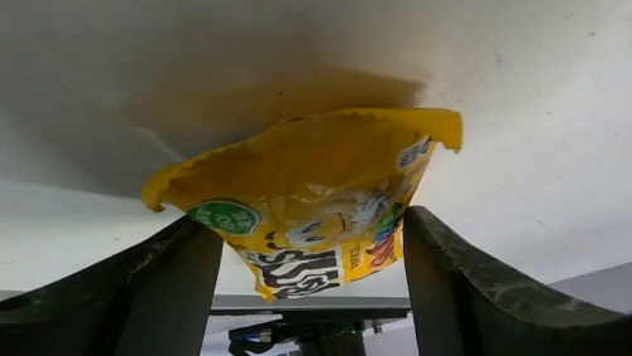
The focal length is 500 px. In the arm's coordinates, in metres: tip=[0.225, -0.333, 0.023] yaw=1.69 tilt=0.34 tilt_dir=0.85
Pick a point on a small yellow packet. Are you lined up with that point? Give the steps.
Small yellow packet: pixel (309, 198)
Where the gripper would land: (305, 202)
Error right in the picture: about 0.001 m
Error up in the picture: about 0.038 m
Picture right, in the arm's axes = (cos(yaw), sin(yaw)) = (cos(1.69), sin(1.69)) = (-0.119, 0.993)
Picture up, in the arm's axes = (-sin(yaw), cos(yaw)) = (-0.993, -0.119)
Move = error right * picture right + error up * picture up = 0.001 * (-0.119, 0.993) + 0.038 * (-0.993, -0.119) = (-0.038, -0.004) m
Target = tip + move = (0.225, -0.333) + (-0.038, -0.004) = (0.187, -0.337) m
Distance to move = sqrt((-0.038)^2 + (-0.004)^2) = 0.038 m
Lined up (within 0.02 m)? 0.038 >= 0.02, so no
